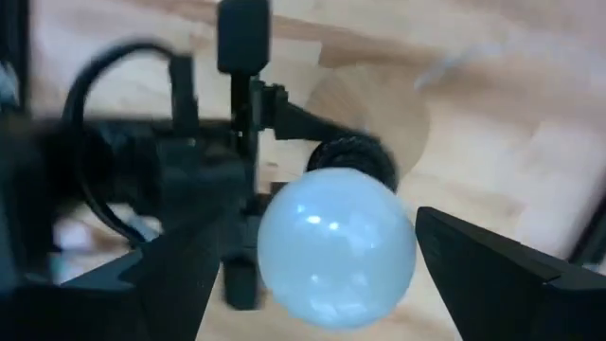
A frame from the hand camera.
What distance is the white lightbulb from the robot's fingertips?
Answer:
1.6 centimetres
